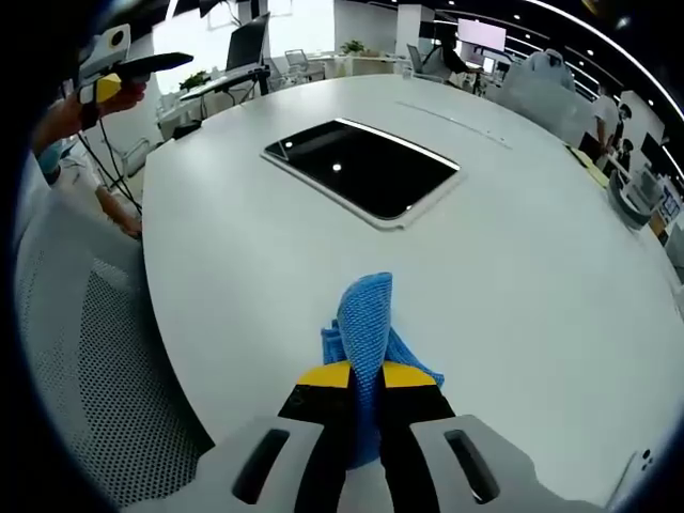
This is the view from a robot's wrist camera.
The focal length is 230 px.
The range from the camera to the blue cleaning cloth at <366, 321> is 10.9 cm.
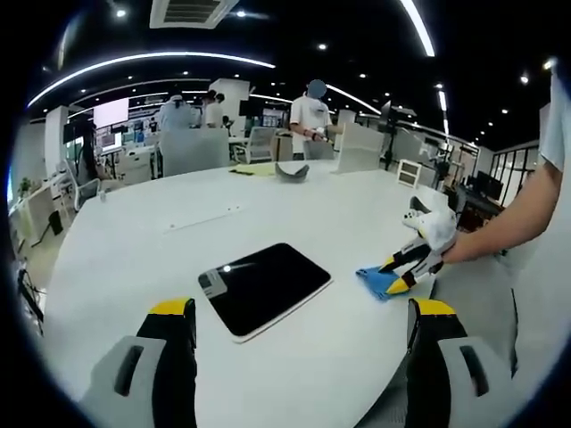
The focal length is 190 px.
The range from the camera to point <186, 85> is 418.6 cm.
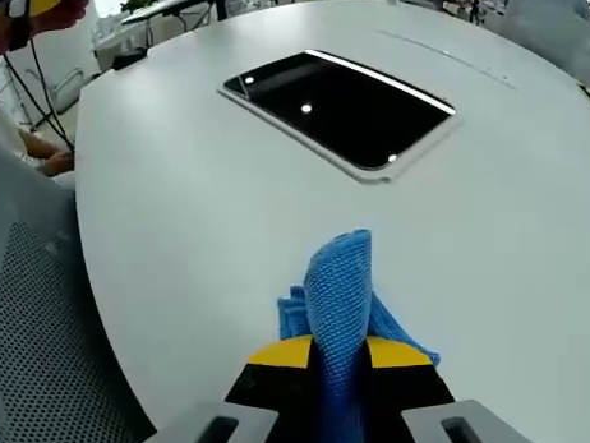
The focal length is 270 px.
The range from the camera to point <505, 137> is 21.2 cm.
